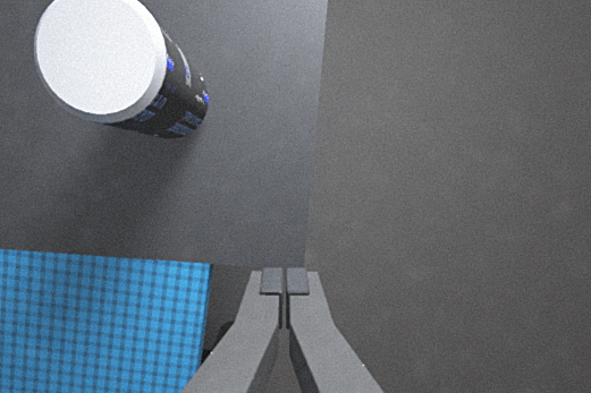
[INFO] nearest to tool tip (the surface at x=217, y=172 vs the can): The can
[INFO] the surface at x=149, y=60 height off gripper centerline, wrist view: Up by 2.9 inches
[INFO] the surface at x=149, y=60 distance along gripper axis: 3.7 inches
[INFO] left/right shift for the surface at x=149, y=60: Left by 2.7 inches
